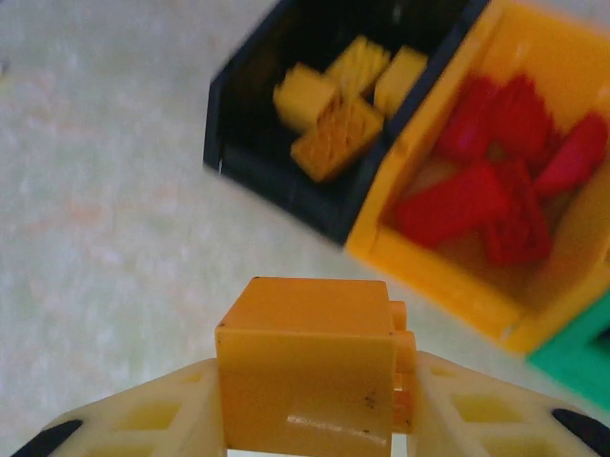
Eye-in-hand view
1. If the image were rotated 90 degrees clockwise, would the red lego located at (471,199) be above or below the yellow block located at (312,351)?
below
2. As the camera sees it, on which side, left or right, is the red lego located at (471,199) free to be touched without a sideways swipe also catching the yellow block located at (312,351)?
right
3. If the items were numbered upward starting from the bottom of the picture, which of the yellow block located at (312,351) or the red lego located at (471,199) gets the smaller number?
the yellow block
